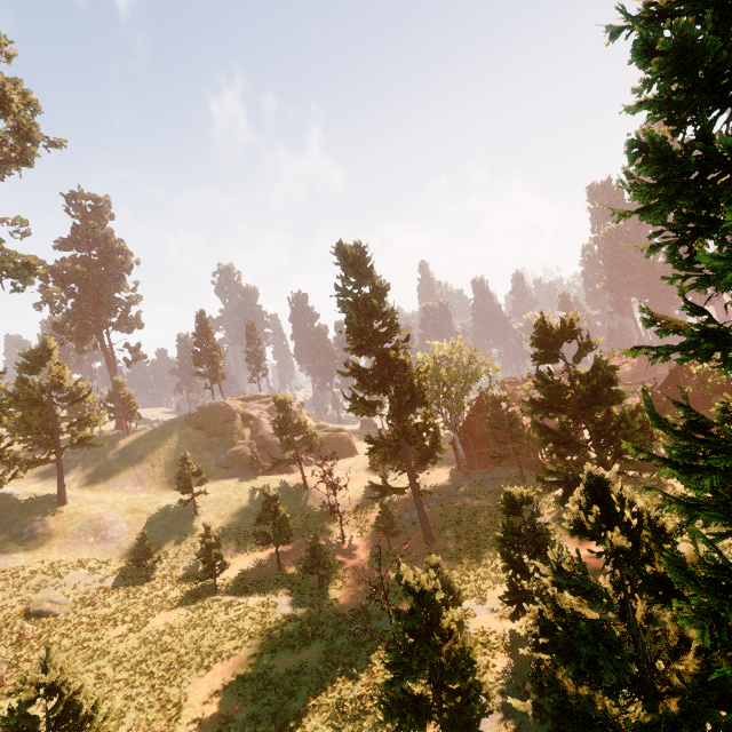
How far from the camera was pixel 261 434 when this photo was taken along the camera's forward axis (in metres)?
53.4

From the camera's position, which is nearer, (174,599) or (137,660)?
(137,660)

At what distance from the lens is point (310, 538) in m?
25.1

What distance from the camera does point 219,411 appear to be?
51.7m

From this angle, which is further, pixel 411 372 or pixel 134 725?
pixel 411 372

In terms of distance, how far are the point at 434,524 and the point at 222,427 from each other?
3320 centimetres

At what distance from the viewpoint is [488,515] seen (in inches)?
1150

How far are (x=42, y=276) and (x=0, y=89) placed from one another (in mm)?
35036

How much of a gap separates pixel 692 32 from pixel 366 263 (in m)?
25.8

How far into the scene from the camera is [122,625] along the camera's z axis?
20.8 m

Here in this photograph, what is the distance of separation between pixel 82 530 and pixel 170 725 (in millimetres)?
24310

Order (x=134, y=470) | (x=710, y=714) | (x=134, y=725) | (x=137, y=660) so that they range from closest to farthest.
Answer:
(x=710, y=714), (x=134, y=725), (x=137, y=660), (x=134, y=470)

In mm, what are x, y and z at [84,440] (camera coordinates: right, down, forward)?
(-27274, 7247, 35406)

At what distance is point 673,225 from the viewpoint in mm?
5469

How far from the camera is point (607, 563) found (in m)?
5.73

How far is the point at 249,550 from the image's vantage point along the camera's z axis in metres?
31.6

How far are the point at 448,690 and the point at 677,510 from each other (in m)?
8.80

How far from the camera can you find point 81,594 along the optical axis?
24750 millimetres

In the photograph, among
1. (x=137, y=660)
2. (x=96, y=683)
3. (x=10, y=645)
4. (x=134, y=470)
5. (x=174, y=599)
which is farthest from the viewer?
(x=134, y=470)

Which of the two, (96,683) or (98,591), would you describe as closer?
(96,683)

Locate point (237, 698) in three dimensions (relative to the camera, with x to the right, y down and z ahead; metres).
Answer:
(-5.42, 13.99, 15.41)

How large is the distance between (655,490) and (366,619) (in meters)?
20.1

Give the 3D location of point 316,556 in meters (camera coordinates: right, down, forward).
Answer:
(-3.40, 13.03, 25.05)
